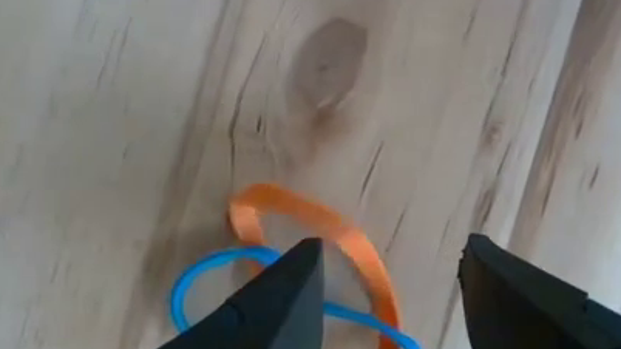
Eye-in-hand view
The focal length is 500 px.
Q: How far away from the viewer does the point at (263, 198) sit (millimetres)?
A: Around 129 millimetres.
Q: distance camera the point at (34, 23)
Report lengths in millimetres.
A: Around 119 millimetres.
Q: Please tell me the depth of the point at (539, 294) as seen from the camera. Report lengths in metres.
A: Around 0.074 metres.
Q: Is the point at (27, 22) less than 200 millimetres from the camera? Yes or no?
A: Yes.
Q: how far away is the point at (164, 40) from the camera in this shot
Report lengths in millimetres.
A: Around 124 millimetres.
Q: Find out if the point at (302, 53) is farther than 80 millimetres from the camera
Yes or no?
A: Yes.
